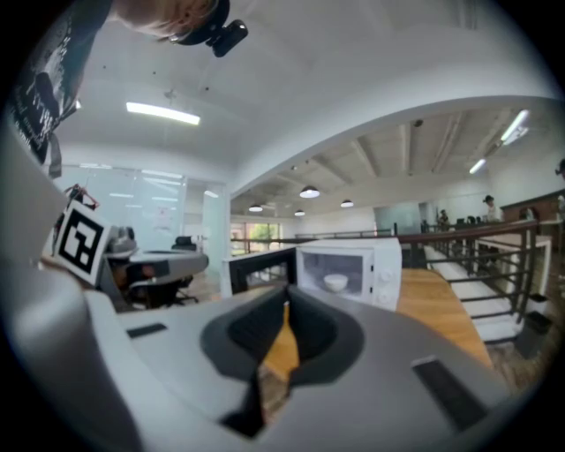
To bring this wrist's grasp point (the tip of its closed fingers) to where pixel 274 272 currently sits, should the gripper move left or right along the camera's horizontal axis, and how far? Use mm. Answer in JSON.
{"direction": "left", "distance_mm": 34}

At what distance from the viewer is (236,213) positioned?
16.641ft

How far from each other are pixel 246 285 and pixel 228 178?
10.668 feet

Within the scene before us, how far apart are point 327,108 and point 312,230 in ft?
16.357

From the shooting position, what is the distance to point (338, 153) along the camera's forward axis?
3.602 metres

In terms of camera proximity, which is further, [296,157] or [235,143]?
[235,143]

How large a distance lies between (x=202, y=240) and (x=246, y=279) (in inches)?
136.60

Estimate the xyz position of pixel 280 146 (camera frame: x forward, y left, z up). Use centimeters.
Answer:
(193.9, 8.4, 121.7)

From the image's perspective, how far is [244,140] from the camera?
2848 millimetres

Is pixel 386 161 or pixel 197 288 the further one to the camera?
pixel 386 161

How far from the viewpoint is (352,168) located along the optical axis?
167.31 inches

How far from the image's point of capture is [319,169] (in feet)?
14.118

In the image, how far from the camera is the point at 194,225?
3.000 m

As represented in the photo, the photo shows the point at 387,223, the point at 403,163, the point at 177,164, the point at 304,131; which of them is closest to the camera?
the point at 304,131

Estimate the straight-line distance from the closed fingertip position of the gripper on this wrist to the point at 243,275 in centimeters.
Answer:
29.9

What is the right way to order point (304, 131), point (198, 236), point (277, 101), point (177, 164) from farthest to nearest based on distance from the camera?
1. point (198, 236)
2. point (177, 164)
3. point (277, 101)
4. point (304, 131)

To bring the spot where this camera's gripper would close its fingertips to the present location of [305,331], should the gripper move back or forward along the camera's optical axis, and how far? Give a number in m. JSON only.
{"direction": "back", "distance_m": 0.026}

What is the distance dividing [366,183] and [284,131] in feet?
14.173

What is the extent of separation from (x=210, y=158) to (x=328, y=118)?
2758 millimetres

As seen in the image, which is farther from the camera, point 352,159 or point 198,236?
point 352,159

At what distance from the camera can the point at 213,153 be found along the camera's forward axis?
281.2 cm

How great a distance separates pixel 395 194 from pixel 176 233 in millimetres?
6638

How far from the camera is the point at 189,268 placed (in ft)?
0.435

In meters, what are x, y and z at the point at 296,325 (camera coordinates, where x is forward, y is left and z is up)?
(0.092, -0.009, -0.083)

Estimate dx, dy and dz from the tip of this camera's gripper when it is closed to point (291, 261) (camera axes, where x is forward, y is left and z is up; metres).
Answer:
(0.472, -0.035, -0.122)

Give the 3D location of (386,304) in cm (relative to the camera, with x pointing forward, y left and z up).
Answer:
(31.4, -31.2, -25.3)

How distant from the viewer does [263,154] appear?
7.400 feet
